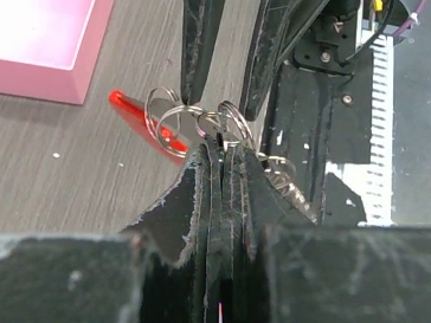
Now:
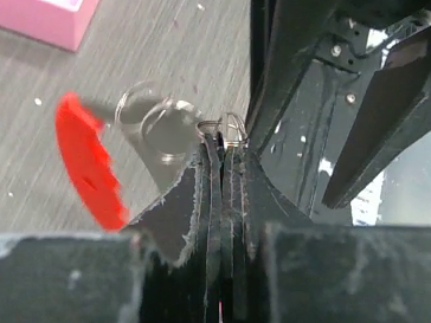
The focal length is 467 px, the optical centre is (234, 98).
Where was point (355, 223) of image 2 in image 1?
[369, 218]
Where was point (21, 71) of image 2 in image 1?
[38, 131]
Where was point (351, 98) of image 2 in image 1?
[347, 99]
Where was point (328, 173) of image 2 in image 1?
[336, 174]
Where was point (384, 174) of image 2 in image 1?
[392, 166]
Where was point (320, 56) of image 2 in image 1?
[311, 65]
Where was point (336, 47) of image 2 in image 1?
[325, 54]
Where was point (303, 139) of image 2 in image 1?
[306, 146]
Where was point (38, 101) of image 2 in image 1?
[56, 154]
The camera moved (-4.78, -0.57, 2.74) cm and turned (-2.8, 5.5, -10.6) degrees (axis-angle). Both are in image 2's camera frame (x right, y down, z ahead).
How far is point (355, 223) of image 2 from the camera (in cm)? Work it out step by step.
In image 1: (369, 218)
Lens distortion: small
Corrected for the turn = (369, 218) rotated by (2.8, -5.5, 10.6) degrees = (299, 210)
Shift in x = 299 - 355 = -56 px
Pixels from centre = 299 - 234 = 65 px
Depth = (focal length · move right - pixels from centre · move ahead) / shift = (467 · (-4.78) - 65 · 2.74) / (-56) = (-2232.26 - 178.1) / (-56) = -2410.36 / (-56) = 43.0 cm
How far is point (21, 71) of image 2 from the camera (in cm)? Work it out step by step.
In image 1: (38, 131)
Lens distortion: small
Corrected for the turn = (38, 131) rotated by (2.8, -5.5, 10.6) degrees = (-18, 67)
Shift in x = -18 - 21 = -39 px
Pixels from centre = -18 - 234 = -252 px
Depth = (focal length · move right - pixels from centre · move ahead) / shift = (467 · (-4.78) - (-252) · 2.74) / (-39) = (-2232.26 - (-690.48)) / (-39) = -1541.78 / (-39) = 39.5 cm
